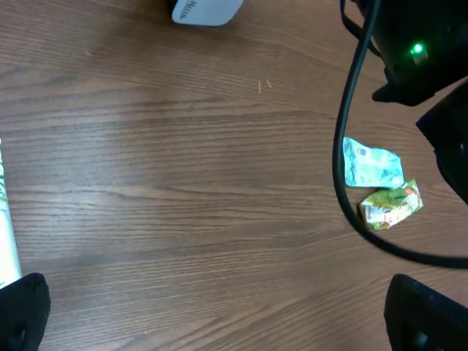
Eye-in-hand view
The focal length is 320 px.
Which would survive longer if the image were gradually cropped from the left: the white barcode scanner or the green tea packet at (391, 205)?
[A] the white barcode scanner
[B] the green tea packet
B
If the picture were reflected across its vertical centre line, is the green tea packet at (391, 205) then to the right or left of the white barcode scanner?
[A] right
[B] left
B
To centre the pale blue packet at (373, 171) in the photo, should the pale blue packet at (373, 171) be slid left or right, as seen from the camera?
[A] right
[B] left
B
